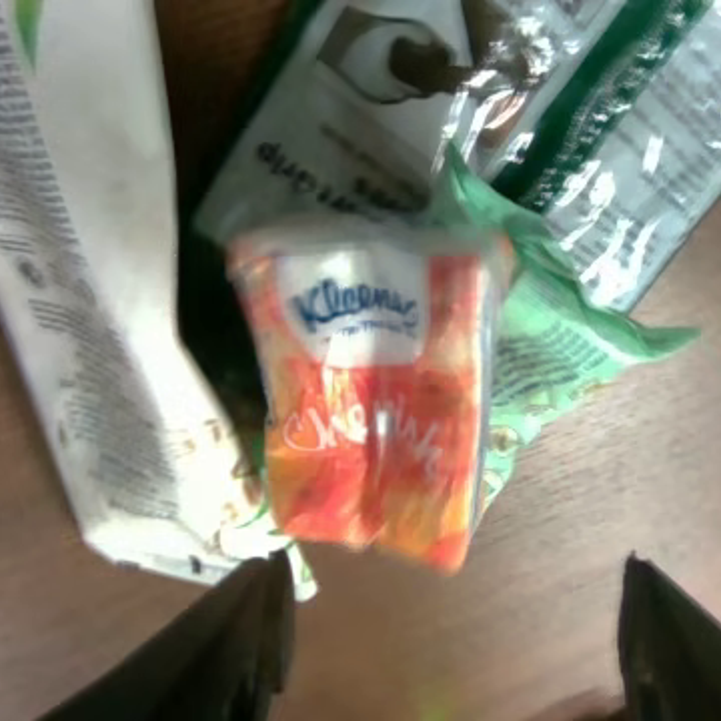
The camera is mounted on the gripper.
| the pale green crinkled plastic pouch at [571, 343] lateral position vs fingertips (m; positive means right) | 0.031 |
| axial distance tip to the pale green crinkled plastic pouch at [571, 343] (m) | 0.071 |
